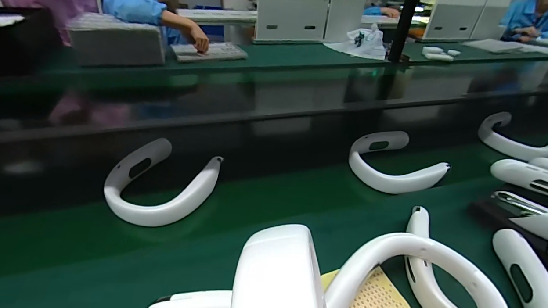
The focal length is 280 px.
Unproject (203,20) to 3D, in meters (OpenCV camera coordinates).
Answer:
(-0.409, -0.769, 1.595)

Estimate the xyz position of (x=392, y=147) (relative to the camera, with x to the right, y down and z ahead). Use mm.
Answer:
(319, -17, 741)

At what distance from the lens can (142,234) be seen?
0.479m

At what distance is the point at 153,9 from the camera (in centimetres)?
115.1

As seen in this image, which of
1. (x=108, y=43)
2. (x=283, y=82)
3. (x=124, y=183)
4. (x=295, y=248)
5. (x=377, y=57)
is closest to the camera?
(x=295, y=248)

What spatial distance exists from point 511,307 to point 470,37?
2.166 m

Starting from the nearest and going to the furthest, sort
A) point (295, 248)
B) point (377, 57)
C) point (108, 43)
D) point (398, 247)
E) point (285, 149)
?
point (295, 248), point (398, 247), point (108, 43), point (377, 57), point (285, 149)

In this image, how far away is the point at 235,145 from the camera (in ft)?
5.947

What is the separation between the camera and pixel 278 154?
2.152m

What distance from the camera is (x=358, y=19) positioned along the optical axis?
64.11 inches

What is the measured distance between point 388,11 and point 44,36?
223.3 cm

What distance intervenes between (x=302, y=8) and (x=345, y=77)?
0.480m

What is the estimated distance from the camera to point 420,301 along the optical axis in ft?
1.282

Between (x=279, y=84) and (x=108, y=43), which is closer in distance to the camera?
(x=108, y=43)

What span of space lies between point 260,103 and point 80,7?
1038mm

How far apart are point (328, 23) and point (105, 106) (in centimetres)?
135.5

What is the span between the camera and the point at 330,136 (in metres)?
2.168

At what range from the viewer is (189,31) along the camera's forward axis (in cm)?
121.2

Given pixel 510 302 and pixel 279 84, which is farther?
pixel 279 84

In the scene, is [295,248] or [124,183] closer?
[295,248]

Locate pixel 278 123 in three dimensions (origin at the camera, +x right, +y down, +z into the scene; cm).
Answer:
(3.4, -23.0, 205.5)

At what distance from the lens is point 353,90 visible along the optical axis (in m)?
2.425

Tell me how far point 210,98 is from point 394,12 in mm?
1535
